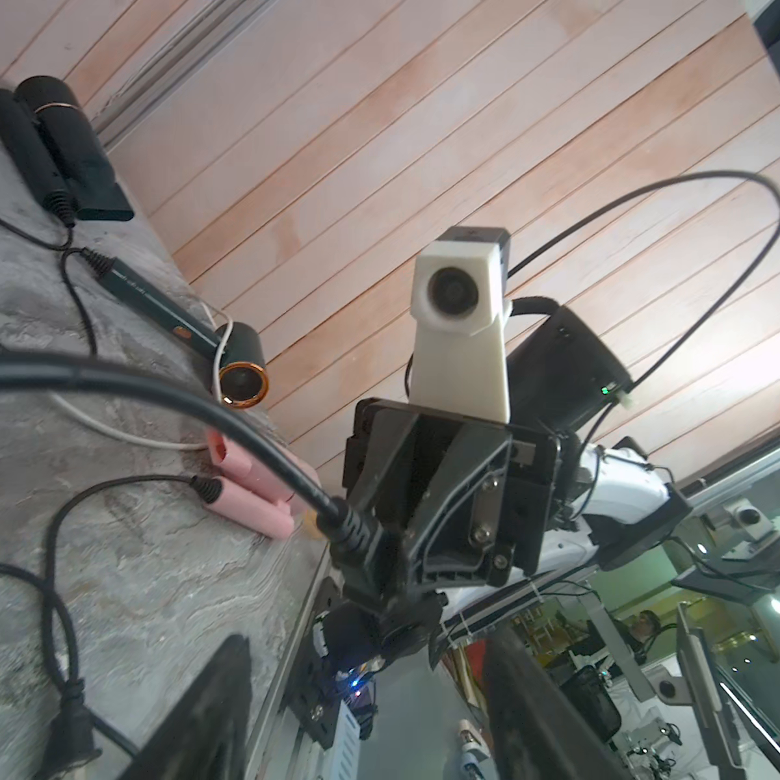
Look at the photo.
If the gripper moves right, does it get farther from the black plug at <69, 745>?
1: Yes
2: No
1
Considering only vertical motion in the image, which direction moves the gripper away from the black plug at <69, 745>?
1: up
2: down
1
do the fingertips overshoot the black plug at <69, 745> when the gripper goes 0.04 metres forward?
1: No
2: Yes
1
